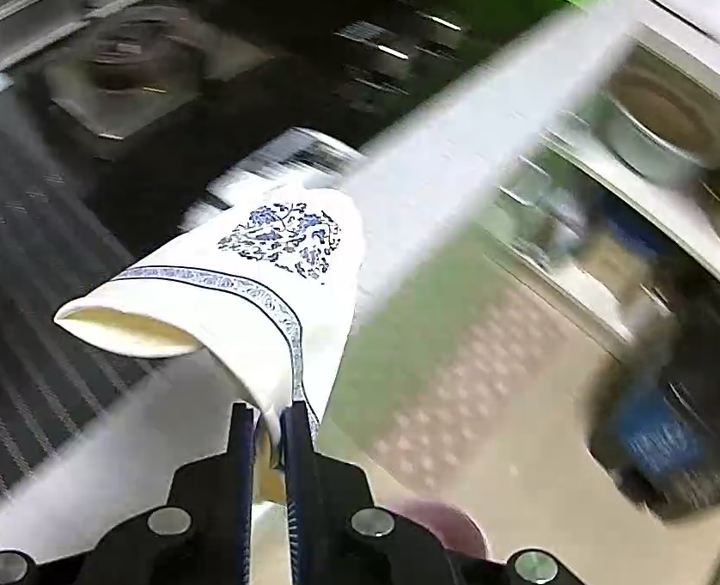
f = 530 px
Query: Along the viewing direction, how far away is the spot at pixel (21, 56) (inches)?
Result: Roughly 19.3 inches.
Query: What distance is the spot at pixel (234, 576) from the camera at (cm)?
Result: Roughly 6.5 centimetres.
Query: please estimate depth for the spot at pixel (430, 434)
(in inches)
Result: Roughly 43.6 inches.
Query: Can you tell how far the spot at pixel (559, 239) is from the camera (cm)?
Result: Roughly 118.8 centimetres.
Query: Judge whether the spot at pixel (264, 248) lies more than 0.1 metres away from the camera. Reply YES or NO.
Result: YES.
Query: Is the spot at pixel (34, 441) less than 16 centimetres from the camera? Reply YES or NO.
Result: NO.
